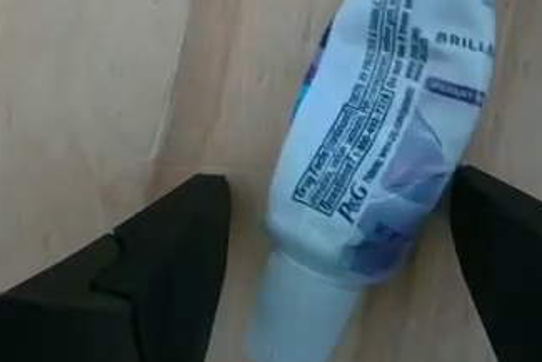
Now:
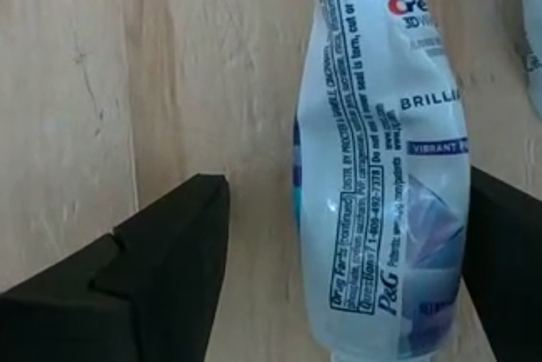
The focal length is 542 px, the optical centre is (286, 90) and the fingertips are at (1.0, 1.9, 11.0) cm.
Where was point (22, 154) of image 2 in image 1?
out of view
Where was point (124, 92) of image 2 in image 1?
out of view
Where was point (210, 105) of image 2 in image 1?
[270, 9]
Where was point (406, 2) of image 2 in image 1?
out of view
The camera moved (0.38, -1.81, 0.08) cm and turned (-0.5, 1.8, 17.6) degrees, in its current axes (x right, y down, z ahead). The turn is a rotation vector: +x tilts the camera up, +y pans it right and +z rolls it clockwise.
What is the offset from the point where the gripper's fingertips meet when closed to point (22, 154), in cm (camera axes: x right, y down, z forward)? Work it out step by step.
In image 1: out of view, so can't triangulate
Depth by eye ≈ 11.0 cm
Right of the camera = (x - centre x) * depth / focal length = (22 - 286) * 11.0 / 542 = -5.4 cm
Down from the camera = (y - centre y) * depth / focal length = (154 - 90) * 11.0 / 542 = 1.3 cm
Offset = (right, down, depth) - fingertips = (-5.4, 1.3, 11.0) - (1.0, 1.9, 11.0) = (-6.4, -0.6, 0.0) cm
Between the fingers? no
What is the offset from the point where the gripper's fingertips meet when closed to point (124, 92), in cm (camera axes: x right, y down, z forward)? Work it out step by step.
In image 1: out of view, so can't triangulate
Depth by eye ≈ 11.1 cm
Right of the camera = (x - centre x) * depth / focal length = (124 - 286) * 11.1 / 542 = -3.3 cm
Down from the camera = (y - centre y) * depth / focal length = (92 - 90) * 11.1 / 542 = 0.0 cm
Offset = (right, down, depth) - fingertips = (-3.3, 0.0, 11.1) - (1.0, 1.9, 11.0) = (-4.3, -1.9, 0.1) cm
Between the fingers? maybe
